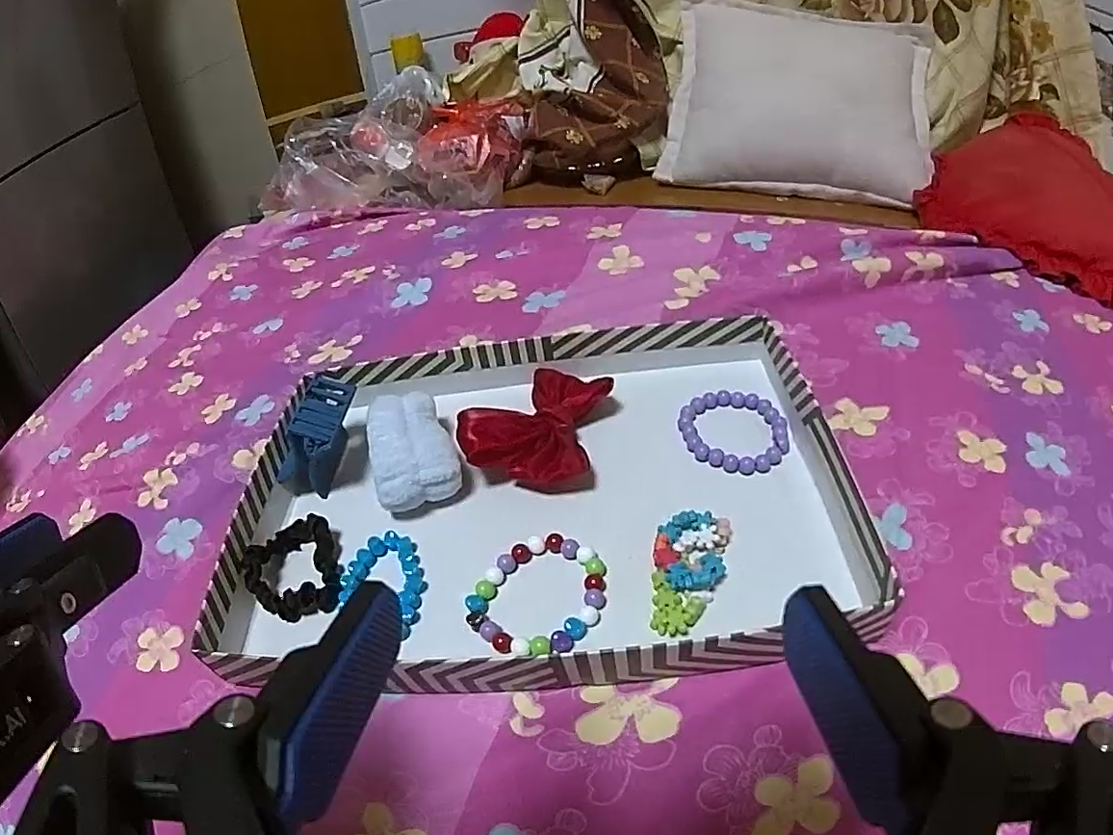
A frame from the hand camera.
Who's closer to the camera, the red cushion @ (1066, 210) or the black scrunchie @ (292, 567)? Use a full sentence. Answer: For the red cushion @ (1066, 210) versus the black scrunchie @ (292, 567), closer to the camera is the black scrunchie.
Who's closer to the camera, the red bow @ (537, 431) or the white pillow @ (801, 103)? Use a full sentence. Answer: For the red bow @ (537, 431) versus the white pillow @ (801, 103), closer to the camera is the red bow.
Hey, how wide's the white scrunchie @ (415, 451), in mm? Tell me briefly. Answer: The white scrunchie @ (415, 451) is approximately 46 mm in width.
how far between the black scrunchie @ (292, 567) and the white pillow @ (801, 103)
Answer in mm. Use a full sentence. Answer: A straight line from the black scrunchie @ (292, 567) to the white pillow @ (801, 103) would be 820 mm long.
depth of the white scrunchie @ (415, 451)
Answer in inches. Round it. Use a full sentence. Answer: The white scrunchie @ (415, 451) has a depth from the camera of 12 in.
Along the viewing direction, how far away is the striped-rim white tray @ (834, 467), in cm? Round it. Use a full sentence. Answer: From the viewpoint of this photo, the striped-rim white tray @ (834, 467) is 28 cm away.
